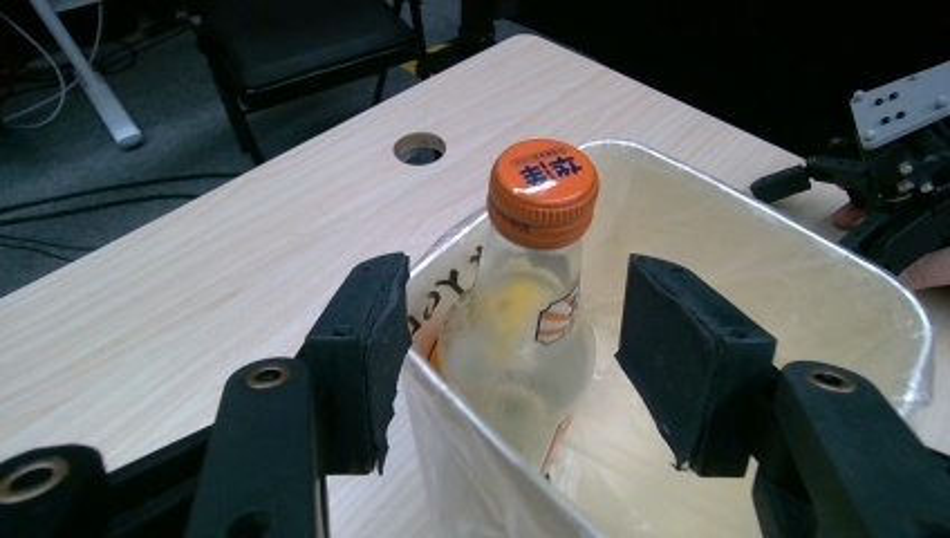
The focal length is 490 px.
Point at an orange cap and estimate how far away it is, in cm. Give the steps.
Pixel: (545, 184)
Endpoints: (489, 193), (597, 193)
Apparent size = 597 - 489 = 108 px
True size ≈ 2.6 cm
Distance from the camera = focal length × true size / apparent size = 490 × 2.6 / 108 = 11.8 cm
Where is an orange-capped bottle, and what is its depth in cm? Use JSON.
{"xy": [516, 341], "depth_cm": 15.3}
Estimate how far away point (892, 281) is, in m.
0.185
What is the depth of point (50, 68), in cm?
172.0
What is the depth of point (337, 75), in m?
1.001
